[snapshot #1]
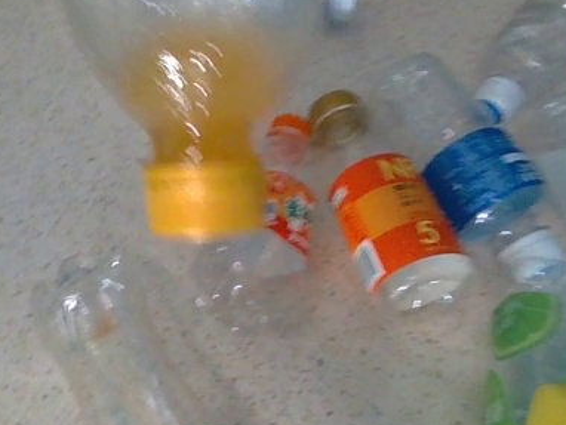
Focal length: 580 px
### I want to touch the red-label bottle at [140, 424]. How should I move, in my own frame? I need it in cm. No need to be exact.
5 centimetres left, 18 centimetres down and 16 centimetres forward

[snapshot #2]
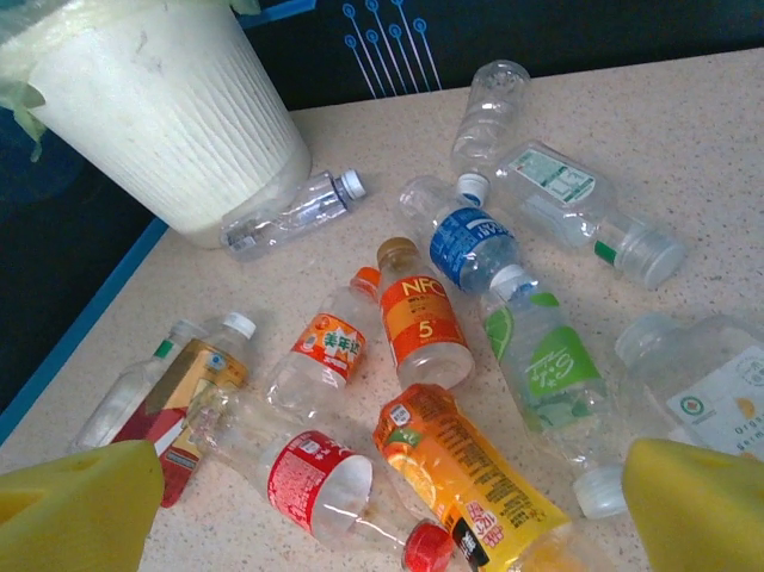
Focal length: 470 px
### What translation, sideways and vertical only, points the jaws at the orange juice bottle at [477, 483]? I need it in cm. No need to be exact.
5 centimetres right and 15 centimetres down

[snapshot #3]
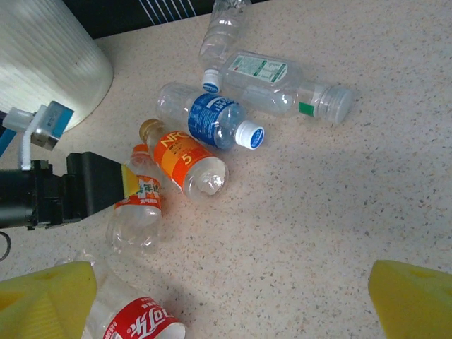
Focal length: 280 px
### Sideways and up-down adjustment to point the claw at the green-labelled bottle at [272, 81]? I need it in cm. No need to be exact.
5 centimetres right and 2 centimetres up

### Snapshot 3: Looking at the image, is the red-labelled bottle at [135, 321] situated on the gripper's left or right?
Left

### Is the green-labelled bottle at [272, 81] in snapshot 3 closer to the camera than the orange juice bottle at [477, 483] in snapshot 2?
No

